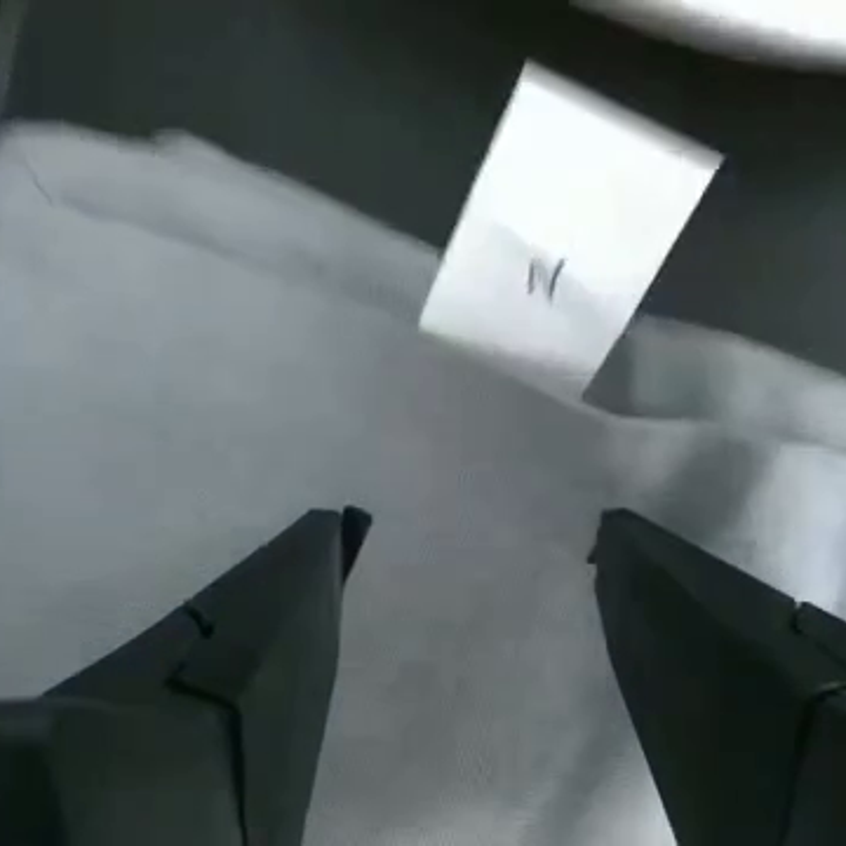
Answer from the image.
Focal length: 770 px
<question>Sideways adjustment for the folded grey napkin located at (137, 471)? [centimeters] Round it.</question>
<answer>Left: 6 centimeters</answer>
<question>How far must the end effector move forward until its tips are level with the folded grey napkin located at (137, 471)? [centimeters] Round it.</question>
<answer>2 centimeters</answer>
